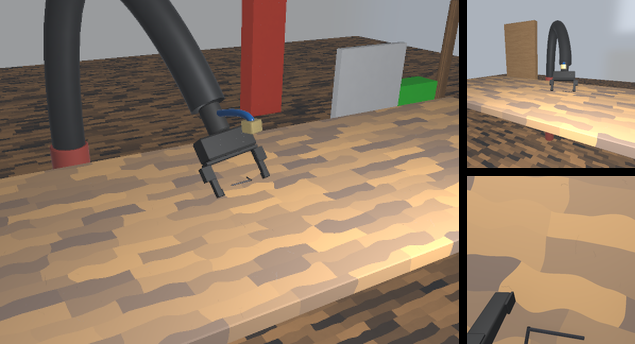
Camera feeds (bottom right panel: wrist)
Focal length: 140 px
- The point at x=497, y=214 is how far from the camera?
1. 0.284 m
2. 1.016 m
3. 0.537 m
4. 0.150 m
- 4.
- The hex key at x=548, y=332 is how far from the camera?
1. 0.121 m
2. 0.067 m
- 1.
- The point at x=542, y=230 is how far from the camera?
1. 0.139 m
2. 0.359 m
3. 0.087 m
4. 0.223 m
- 1.
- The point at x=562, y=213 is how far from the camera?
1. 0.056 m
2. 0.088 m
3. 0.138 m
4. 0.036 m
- 3.
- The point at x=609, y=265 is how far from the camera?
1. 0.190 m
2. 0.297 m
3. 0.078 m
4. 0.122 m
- 4.
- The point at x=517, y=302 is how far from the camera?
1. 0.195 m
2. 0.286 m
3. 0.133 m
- 3.
